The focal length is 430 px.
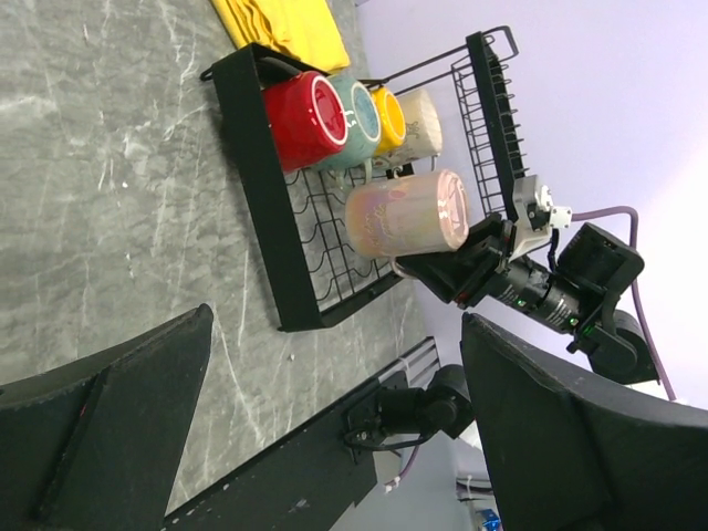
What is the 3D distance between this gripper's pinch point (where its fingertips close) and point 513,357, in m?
0.065

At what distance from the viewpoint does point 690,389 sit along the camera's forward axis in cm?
70.7

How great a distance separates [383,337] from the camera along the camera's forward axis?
2.273 feet

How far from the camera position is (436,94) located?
84.5cm

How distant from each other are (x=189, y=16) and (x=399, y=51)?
21.10 inches

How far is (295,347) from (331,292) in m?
0.089

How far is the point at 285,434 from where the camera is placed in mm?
452

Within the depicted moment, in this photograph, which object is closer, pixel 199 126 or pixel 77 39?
pixel 77 39

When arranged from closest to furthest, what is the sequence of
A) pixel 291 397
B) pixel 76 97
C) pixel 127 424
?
1. pixel 127 424
2. pixel 76 97
3. pixel 291 397

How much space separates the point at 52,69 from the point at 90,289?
16.1cm

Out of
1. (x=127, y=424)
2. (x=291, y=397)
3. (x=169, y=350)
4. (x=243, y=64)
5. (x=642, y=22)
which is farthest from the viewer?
(x=642, y=22)

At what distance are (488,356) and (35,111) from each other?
33.5 cm

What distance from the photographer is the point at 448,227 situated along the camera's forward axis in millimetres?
433

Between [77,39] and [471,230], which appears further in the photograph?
[471,230]

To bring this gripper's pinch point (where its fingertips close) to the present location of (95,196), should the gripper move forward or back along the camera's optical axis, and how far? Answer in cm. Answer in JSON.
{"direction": "forward", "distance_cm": 17.0}

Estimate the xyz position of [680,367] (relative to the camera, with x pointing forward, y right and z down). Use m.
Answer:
(0.708, 0.544, 0.165)

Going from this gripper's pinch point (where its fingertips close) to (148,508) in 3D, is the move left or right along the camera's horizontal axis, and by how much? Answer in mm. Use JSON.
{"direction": "left", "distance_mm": 44}

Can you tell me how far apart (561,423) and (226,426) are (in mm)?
361

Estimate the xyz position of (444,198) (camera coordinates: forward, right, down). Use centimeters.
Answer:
(42.6, 9.0, -6.8)

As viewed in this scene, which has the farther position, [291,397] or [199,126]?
[291,397]

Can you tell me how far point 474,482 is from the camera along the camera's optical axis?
0.853 meters

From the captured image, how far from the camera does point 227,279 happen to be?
420mm

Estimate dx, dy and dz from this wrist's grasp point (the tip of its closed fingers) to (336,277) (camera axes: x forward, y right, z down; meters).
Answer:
(0.403, -0.014, -0.006)

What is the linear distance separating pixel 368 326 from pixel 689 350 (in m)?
0.531

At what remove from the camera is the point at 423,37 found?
849mm

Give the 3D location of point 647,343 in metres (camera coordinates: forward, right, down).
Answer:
(0.442, 0.304, 0.078)

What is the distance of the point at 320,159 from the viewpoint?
437 millimetres
